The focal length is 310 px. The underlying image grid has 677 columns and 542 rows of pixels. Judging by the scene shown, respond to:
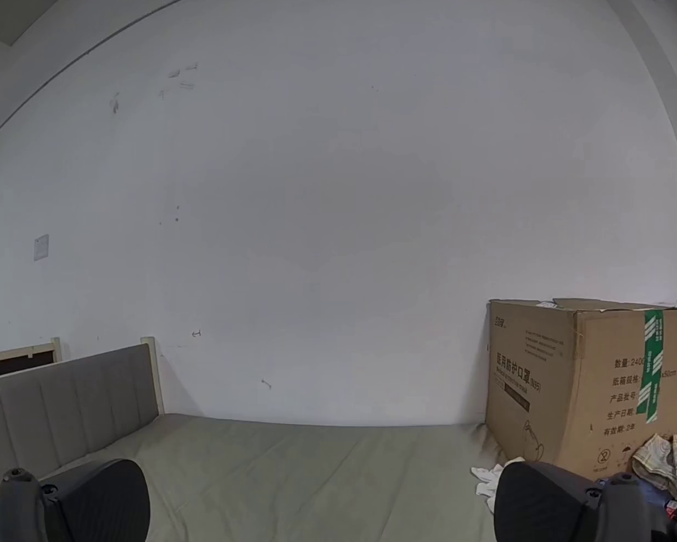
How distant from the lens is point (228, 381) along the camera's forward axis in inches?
50.06

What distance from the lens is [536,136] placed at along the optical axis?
1149 mm

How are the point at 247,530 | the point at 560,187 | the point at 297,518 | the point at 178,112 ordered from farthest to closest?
the point at 178,112 > the point at 560,187 > the point at 297,518 > the point at 247,530

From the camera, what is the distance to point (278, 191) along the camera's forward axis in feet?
4.262

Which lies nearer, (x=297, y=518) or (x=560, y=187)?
(x=297, y=518)

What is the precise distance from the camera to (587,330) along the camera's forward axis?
0.523 metres

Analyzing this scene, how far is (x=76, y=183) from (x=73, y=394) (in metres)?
1.462

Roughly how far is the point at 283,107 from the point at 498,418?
1.567m

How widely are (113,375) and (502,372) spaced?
1521 mm

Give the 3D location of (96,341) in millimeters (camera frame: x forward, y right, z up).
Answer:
(1400, -1382, -351)

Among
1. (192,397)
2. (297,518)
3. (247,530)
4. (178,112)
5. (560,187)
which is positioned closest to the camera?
(247,530)

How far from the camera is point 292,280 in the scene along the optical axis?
4.142ft

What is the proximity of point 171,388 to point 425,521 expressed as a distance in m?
1.289

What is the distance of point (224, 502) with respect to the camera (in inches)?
24.42

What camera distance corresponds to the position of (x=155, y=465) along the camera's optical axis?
0.769 metres

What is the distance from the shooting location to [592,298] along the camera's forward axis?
106.7 centimetres

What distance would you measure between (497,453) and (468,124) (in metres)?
1.277

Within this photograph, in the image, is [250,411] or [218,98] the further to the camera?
[218,98]

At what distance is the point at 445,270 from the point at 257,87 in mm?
1219

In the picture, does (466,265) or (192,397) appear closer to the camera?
(466,265)

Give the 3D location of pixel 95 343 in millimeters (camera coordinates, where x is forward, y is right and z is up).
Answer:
(1401, -1401, -369)

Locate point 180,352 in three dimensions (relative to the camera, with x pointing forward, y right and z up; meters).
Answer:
(1.316, -0.749, -0.366)

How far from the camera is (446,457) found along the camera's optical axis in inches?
33.10
